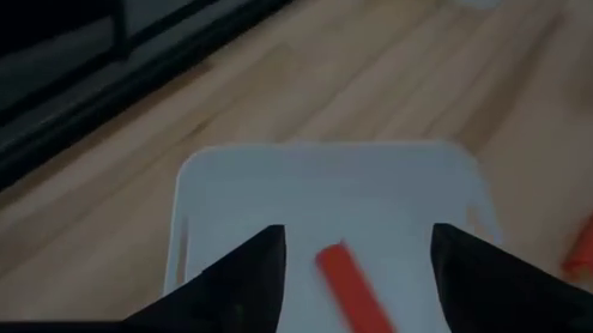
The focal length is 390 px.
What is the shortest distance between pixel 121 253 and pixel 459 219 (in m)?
0.274

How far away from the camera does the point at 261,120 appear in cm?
37.5

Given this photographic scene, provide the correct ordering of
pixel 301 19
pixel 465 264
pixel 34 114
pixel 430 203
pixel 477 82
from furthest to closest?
1. pixel 301 19
2. pixel 477 82
3. pixel 34 114
4. pixel 430 203
5. pixel 465 264

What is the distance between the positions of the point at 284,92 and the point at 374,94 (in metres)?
0.092

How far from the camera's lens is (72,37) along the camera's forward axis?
159.8cm

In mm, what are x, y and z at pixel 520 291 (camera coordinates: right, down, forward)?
(38, 22, 63)

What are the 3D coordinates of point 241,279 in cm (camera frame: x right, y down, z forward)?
(-1.0, 2.1, 7.2)

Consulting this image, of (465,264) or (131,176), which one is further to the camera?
(131,176)

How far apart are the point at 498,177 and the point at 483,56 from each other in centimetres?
16.3

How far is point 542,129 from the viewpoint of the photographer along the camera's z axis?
378 mm

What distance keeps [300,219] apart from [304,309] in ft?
0.234

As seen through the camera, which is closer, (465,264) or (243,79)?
(465,264)

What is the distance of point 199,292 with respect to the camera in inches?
2.66

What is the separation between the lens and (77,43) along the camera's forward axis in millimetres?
1588

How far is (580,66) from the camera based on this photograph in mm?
429

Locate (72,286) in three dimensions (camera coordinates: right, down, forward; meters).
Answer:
(-0.163, 0.088, 0.290)

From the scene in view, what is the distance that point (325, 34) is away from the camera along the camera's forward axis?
1.453ft

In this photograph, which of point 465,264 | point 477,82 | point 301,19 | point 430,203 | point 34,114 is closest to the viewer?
point 465,264

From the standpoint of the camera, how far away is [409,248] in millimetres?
303

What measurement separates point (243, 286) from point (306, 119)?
0.316m

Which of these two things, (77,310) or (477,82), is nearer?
(77,310)

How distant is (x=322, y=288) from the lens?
0.935 feet

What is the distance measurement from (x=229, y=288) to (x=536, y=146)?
39.1 centimetres
